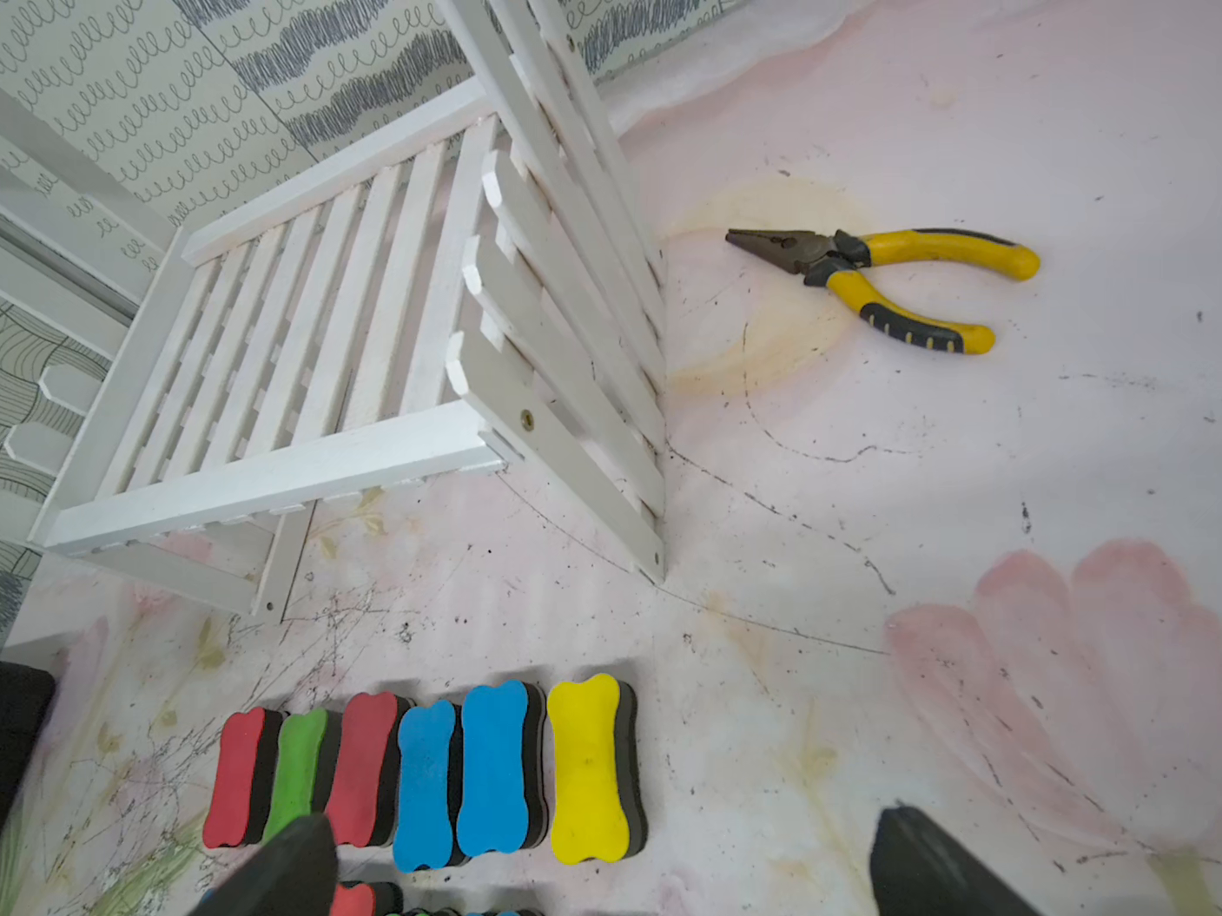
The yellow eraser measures 4 cm across.
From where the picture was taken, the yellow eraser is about 25 cm away.
